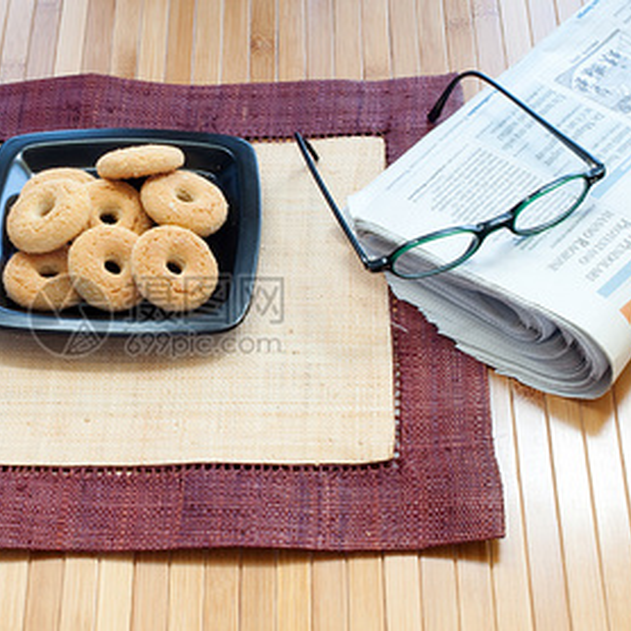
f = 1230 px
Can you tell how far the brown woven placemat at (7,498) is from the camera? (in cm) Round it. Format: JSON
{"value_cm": 61}

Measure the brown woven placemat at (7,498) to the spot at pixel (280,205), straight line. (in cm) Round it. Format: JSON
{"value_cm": 22}

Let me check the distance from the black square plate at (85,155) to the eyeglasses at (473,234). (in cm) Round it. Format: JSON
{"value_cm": 21}

